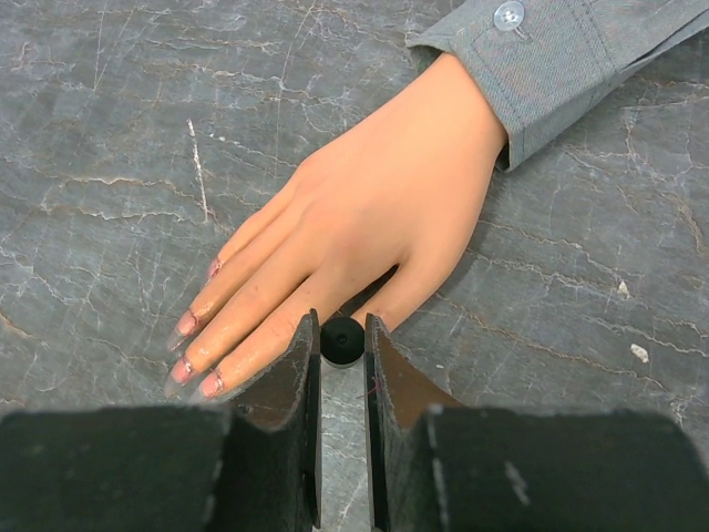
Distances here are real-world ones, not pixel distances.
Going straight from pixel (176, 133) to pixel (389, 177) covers 14 cm.
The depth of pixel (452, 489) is 3 cm.
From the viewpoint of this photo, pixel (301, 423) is 7 cm away.
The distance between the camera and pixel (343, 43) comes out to 24 cm.
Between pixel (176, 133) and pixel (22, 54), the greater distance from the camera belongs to pixel (22, 54).
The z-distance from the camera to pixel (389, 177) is 18 cm.
